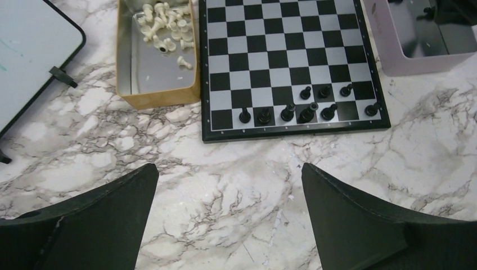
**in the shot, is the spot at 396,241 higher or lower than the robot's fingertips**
lower

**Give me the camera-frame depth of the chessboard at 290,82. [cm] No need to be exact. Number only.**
38

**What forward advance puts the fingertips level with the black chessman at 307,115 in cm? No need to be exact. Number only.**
17

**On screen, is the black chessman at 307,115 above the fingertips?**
yes

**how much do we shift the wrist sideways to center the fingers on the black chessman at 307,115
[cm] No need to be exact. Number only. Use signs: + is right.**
11

